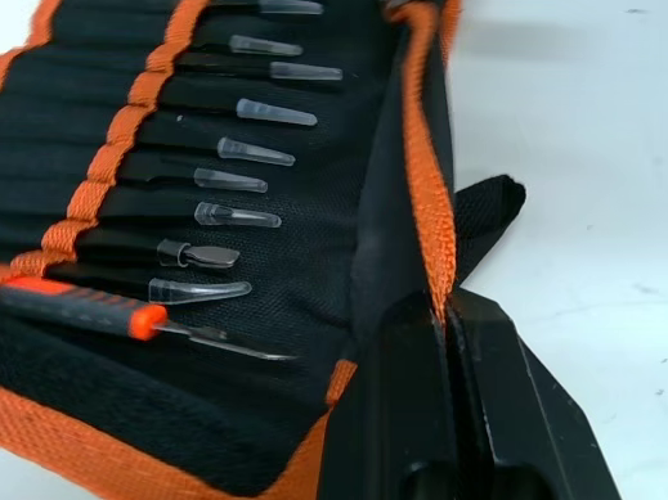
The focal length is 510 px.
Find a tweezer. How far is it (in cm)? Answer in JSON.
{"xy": [135, 284], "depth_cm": 13.0}
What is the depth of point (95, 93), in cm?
16.3
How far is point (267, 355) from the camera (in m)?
0.124
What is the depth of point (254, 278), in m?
0.133
